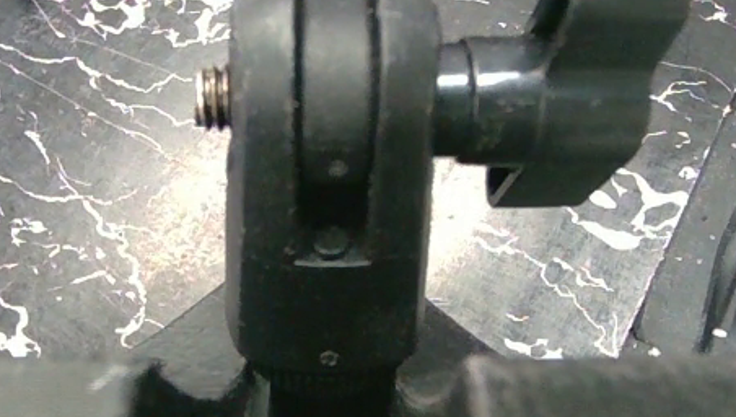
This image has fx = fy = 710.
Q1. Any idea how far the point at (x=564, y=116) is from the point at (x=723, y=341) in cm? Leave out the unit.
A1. 28.9

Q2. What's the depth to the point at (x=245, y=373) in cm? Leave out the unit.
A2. 7.3

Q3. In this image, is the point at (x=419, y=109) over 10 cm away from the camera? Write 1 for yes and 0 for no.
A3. 0

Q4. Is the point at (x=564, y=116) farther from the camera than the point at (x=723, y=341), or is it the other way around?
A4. point at (x=723, y=341)

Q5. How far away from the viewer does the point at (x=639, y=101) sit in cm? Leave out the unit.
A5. 6.7

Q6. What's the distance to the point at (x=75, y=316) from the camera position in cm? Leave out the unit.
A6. 35.0

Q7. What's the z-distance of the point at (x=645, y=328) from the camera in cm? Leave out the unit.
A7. 31.9

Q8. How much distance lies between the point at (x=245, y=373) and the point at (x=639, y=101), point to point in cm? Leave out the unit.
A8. 4.7

